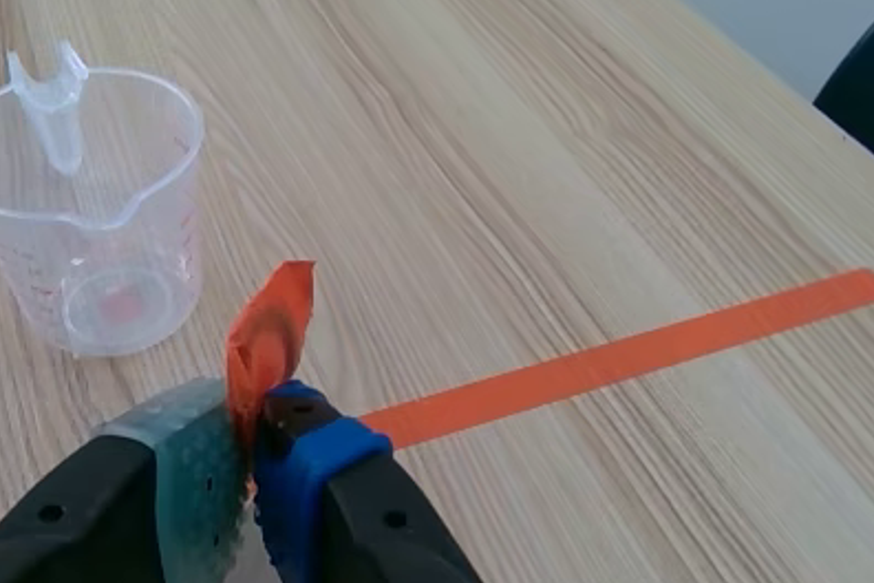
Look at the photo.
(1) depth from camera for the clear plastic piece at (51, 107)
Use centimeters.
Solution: 34.9
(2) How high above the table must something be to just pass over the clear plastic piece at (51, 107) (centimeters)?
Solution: 8.5
